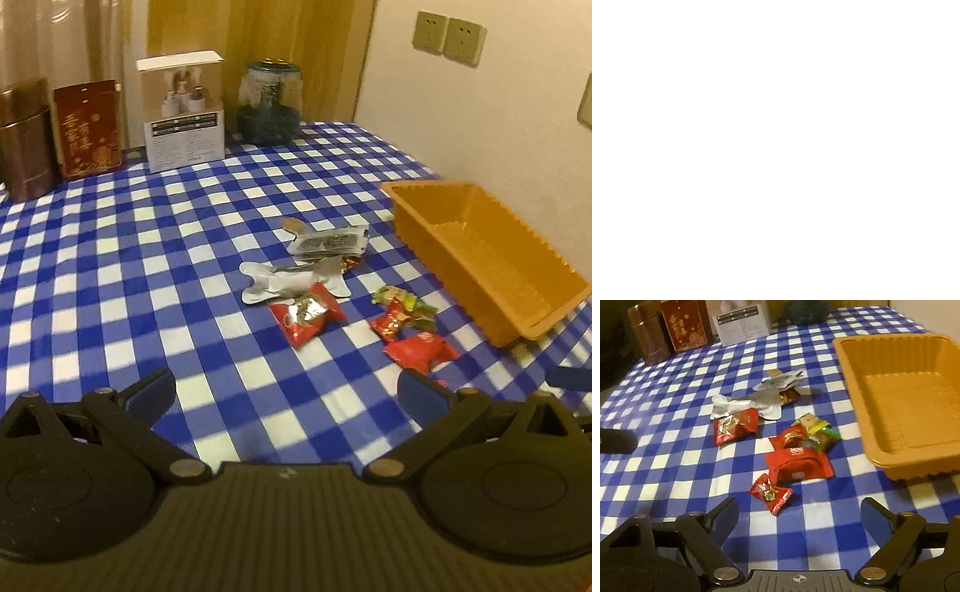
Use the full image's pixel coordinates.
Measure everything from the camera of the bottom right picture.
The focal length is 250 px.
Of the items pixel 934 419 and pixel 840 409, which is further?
pixel 840 409

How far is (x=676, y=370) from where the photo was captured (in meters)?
0.59

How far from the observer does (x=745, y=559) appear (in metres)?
0.22

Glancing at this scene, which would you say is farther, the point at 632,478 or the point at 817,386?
the point at 817,386

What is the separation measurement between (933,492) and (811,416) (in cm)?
18.2

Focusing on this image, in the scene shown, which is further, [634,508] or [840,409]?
[840,409]

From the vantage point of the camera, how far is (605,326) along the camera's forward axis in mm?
730

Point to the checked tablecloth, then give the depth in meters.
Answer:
(665,471), 0.333 meters

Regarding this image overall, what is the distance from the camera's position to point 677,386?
522mm

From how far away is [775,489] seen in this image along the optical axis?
9.98 inches

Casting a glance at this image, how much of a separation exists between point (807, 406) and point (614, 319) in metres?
0.89

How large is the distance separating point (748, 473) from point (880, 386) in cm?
24.4

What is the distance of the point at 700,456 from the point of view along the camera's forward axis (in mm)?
341

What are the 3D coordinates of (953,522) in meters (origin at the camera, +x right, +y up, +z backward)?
(0.064, -0.029, -0.073)

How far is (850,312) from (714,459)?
0.62 m

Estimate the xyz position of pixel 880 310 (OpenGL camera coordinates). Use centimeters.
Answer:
(30.6, 42.1, -64.9)

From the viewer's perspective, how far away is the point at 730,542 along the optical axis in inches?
9.29

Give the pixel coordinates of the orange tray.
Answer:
[870, 424]

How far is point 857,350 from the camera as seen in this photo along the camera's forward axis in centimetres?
37.5
